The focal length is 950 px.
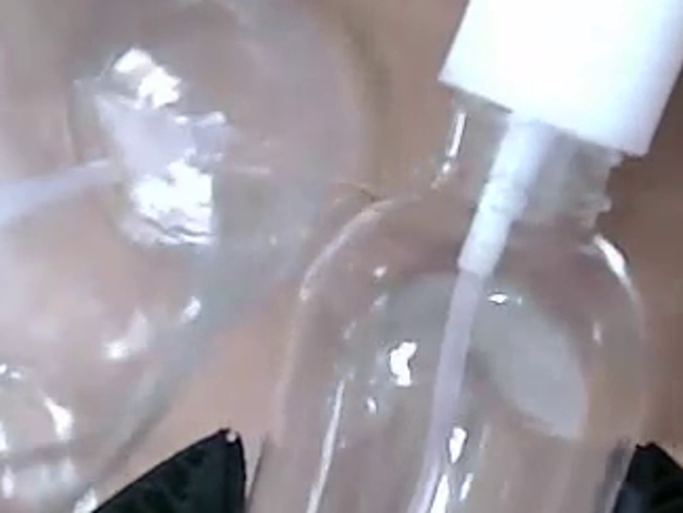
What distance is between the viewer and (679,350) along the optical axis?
13.0 centimetres

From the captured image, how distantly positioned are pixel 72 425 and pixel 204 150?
0.165 feet

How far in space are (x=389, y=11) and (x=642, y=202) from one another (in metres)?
0.041

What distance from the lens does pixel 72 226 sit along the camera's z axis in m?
0.142

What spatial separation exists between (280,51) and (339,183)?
0.019 metres

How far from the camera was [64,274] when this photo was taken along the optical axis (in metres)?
0.144

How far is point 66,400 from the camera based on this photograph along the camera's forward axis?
0.490ft

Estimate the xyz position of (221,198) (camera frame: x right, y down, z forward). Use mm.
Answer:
(-17, -8, 137)

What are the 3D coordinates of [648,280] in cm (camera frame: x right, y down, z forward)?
(4.1, 0.3, 12.9)

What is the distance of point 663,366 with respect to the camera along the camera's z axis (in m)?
0.130

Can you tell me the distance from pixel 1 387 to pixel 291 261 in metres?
0.053

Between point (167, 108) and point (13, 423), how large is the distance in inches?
2.28

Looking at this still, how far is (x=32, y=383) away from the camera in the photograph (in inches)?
5.90

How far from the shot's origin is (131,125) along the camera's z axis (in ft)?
0.451

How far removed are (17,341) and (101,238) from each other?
2.3 centimetres

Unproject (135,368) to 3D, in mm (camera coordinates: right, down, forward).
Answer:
(-32, 17, 146)

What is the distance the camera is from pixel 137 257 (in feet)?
0.465

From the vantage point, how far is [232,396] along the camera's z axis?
0.144 meters
